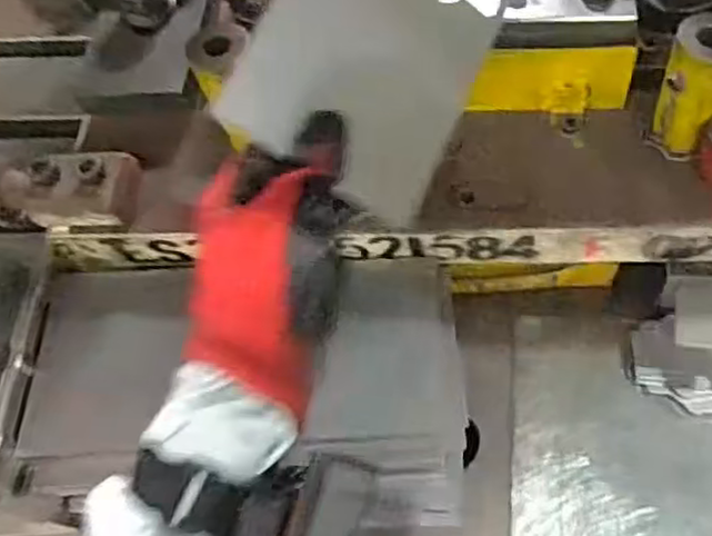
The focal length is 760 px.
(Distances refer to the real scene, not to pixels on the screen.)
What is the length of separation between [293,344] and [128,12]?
384 millimetres

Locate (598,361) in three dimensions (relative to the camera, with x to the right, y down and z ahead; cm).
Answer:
(18.8, 7.3, 57.5)

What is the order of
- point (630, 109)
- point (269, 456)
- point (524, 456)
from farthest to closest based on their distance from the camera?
1. point (524, 456)
2. point (630, 109)
3. point (269, 456)

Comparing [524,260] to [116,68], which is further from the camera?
[116,68]

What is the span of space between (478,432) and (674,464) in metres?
0.14

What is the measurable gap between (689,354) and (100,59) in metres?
0.49

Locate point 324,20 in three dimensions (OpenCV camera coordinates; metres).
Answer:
(-0.014, -0.119, 0.361)

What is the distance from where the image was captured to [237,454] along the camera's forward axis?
0.33 metres

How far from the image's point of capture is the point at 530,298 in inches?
24.12

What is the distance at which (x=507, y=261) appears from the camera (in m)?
0.53

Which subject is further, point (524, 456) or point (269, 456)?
point (524, 456)

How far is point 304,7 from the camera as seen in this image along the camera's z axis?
1.160ft

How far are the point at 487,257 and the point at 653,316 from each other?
0.15 meters

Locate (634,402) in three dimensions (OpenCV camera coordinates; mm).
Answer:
(208, 100, 550)

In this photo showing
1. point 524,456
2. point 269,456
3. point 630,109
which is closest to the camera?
point 269,456

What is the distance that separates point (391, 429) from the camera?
50.6 centimetres

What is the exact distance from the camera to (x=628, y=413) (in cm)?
54.9

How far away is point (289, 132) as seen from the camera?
14.15 inches

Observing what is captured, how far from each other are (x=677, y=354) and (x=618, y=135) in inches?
6.76

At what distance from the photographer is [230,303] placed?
0.32m

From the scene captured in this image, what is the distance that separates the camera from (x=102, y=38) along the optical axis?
1.969 feet

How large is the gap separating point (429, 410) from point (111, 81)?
334 millimetres

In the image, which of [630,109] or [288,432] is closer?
[288,432]
